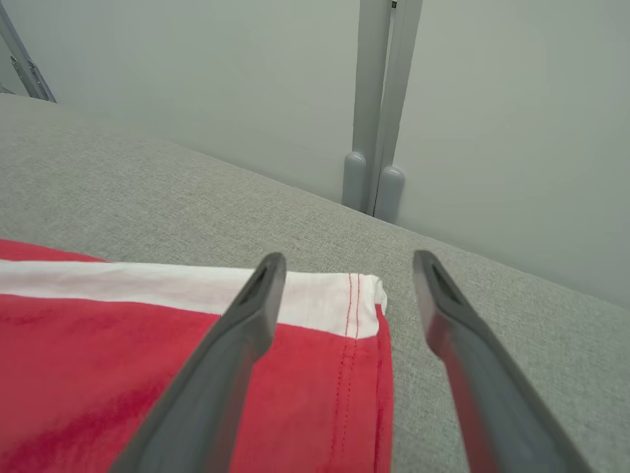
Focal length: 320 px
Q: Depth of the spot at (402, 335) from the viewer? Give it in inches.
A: 7.3 inches
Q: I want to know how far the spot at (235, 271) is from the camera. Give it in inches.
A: 8.2 inches
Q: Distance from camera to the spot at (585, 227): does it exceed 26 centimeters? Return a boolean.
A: True
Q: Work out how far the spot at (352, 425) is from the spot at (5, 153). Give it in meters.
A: 0.390 meters
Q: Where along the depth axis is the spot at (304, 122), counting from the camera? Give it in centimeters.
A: 55.3 centimeters
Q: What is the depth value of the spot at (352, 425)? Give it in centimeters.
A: 14.6 centimeters
